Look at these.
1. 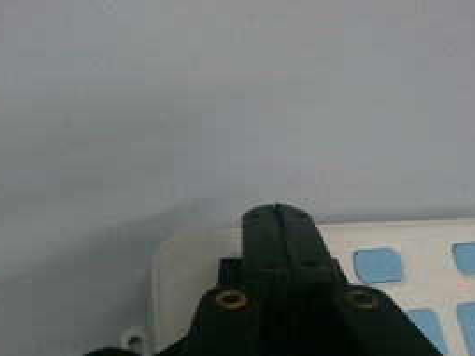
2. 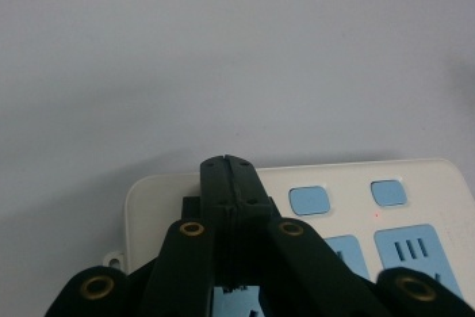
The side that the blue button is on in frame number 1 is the right.
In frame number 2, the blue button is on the right.
